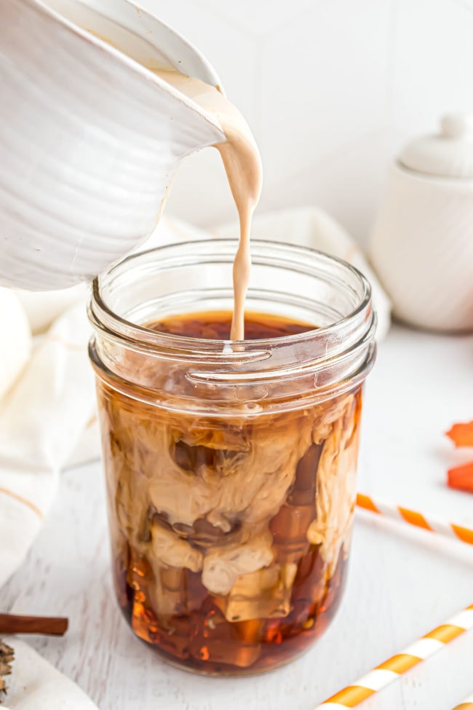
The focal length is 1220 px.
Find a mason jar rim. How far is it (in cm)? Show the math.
Location: (217, 345)
Opposite edges: (88, 310), (370, 286)
Size in pixels = sqrt((370 - 88)^2 + (310 - 286)^2) = 283 px
Physical size: about 8.3 cm
Distance = focal length * physical size / size in pixels = 1220 * 8.3 / 283 = 35.8 cm
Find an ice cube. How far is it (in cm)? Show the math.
Location: (261, 594)
Opposite edges: (225, 614), (296, 571)
Size in pixels = sqrt((296 - 225)^2 + (614 - 571)^2) = 83 px
Physical size: about 2.5 cm
Distance = focal length * physical size / size in pixels = 1220 * 2.5 / 83 = 36.7 cm
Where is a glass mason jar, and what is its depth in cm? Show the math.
Location: (229, 449)
Opposite edges: (229, 673), (232, 242)
Size in pixels = sqrt((232 - 229)^2 + (673 - 242)^2) = 431 px
Physical size: about 12.9 cm
Distance = focal length * physical size / size in pixels = 1220 * 12.9 / 431 = 36.5 cm
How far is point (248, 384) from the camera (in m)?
0.35
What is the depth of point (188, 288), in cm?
43.5
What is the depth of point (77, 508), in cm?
47.9
